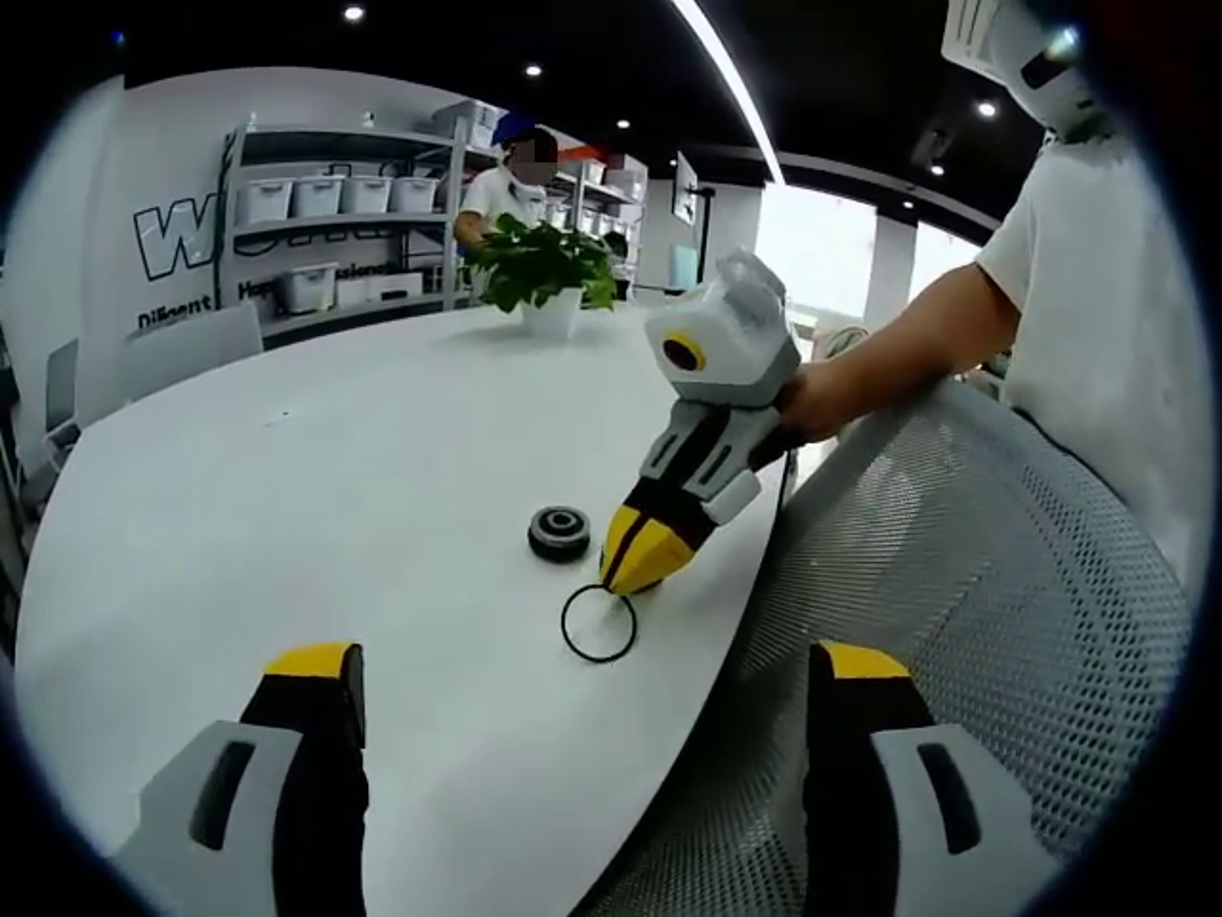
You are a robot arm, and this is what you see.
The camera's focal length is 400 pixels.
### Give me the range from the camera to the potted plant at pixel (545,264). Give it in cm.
81.6

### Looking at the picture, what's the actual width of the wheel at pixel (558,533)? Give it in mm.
43

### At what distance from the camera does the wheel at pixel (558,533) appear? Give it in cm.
27.1

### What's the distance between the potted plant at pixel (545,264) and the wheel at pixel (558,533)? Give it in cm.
74.3

